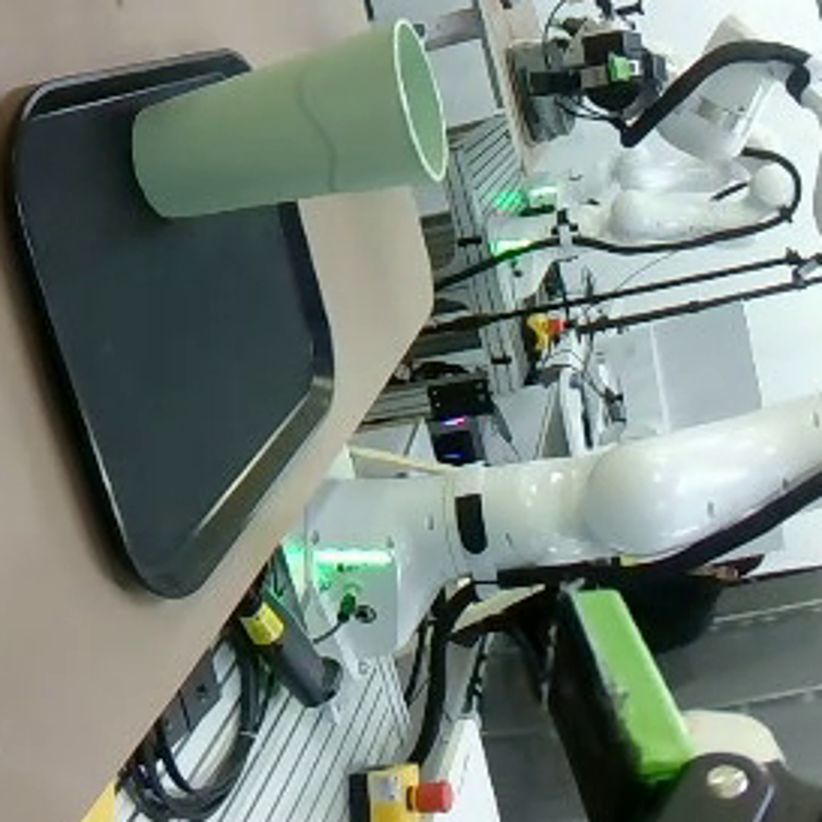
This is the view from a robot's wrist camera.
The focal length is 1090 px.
Not the length, the width: how wide is the tray cup? Answer in cm. No need to be exact.
Answer: 7cm
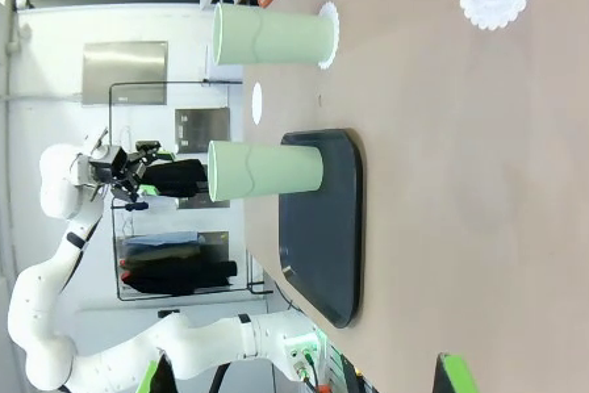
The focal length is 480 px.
Not the length, the width: how wide is the cup? Answer in cm. No need to be exact.
Answer: 7cm
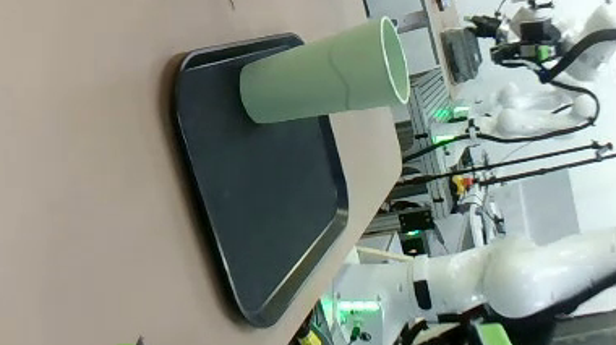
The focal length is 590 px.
Not the length, the width: how wide is the cups? Answer in cm. No need to be exact.
Answer: 7cm
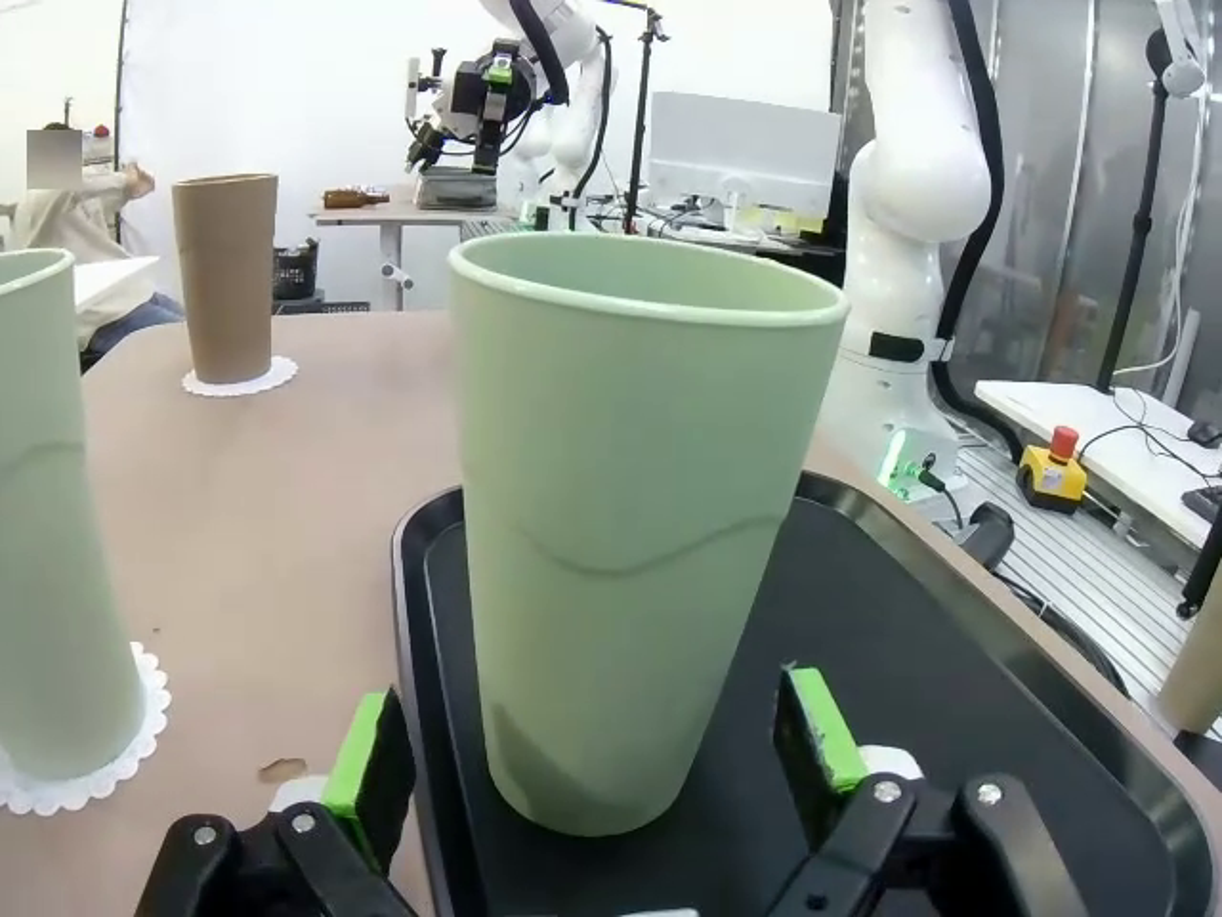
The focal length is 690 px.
Not the length, the width: how wide is the tumbler? Answer in cm. No need to be exact.
Answer: 7cm
